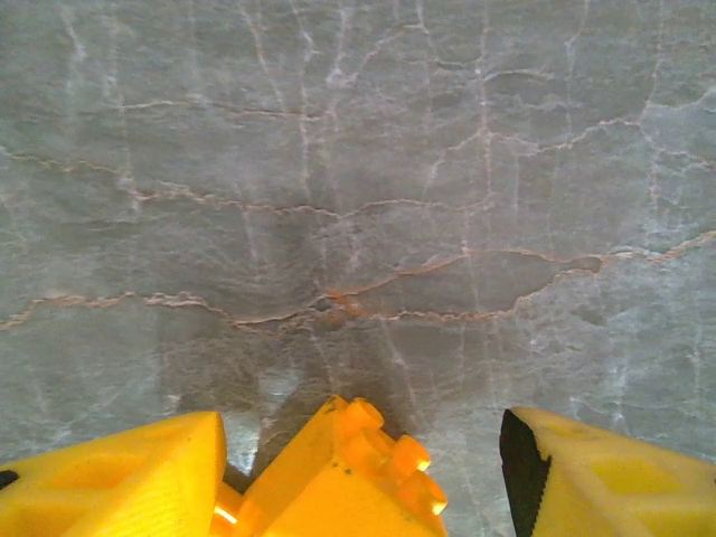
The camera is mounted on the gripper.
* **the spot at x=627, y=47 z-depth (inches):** 4.3
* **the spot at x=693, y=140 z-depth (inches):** 4.5
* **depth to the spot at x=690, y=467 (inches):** 2.6
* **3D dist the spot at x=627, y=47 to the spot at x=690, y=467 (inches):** 3.9
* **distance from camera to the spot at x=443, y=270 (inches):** 4.5
